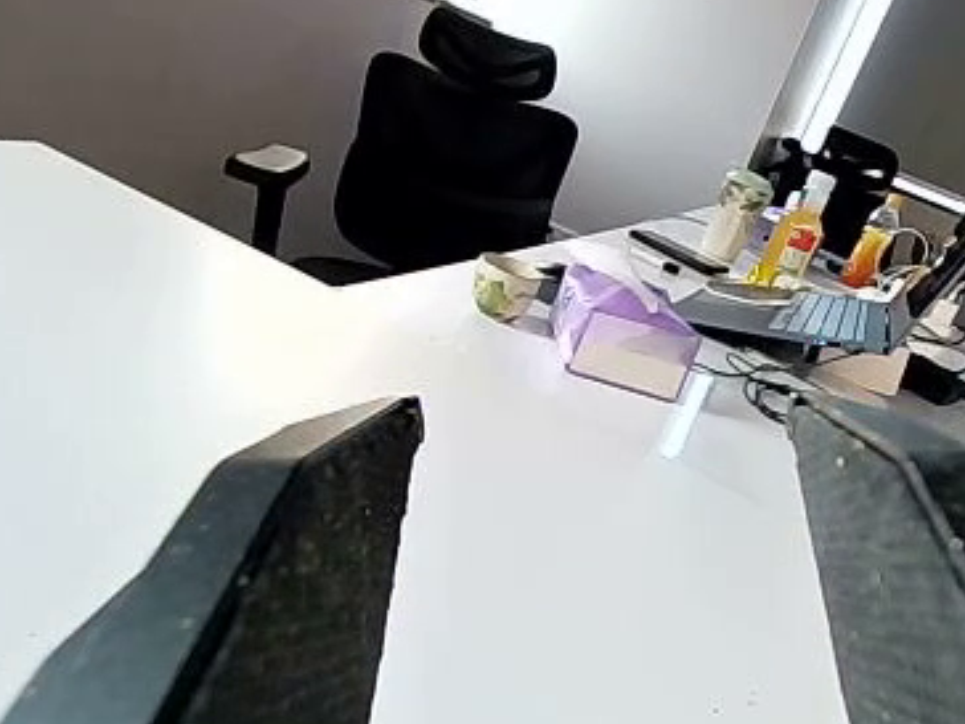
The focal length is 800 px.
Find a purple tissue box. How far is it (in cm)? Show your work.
Location: (619, 340)
Edges: (606, 380), (640, 290)
Size in the image = sqrt((640 - 606)^2 + (380 - 290)^2) = 96 px
Real size ≈ 7.3 cm
Depth = focal length * real size / size in the image = 800 * 7.3 / 96 = 60.8 cm
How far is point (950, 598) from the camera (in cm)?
6.1
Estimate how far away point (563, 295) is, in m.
0.641
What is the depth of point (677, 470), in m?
0.518
